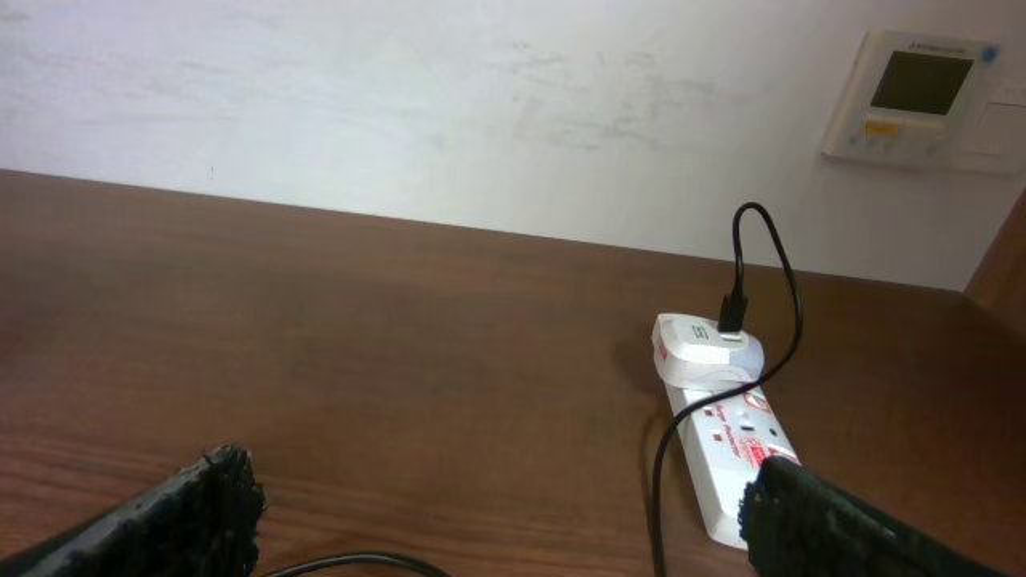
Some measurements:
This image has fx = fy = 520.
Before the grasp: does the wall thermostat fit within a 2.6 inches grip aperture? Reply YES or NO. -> NO.
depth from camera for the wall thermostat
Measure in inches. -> Roughly 20.5 inches.
